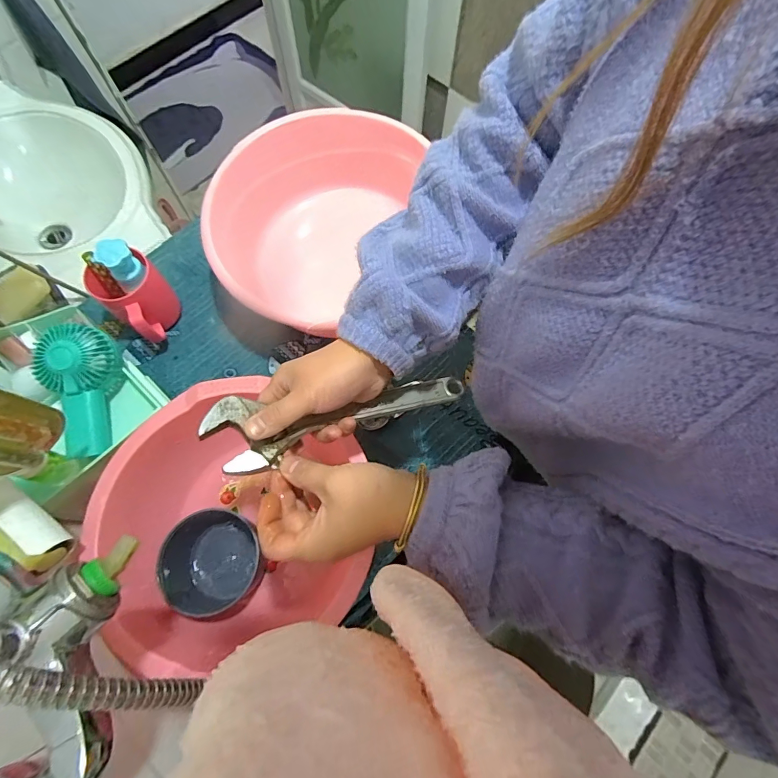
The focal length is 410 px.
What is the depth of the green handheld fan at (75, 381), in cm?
44.0
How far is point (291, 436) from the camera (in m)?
0.35
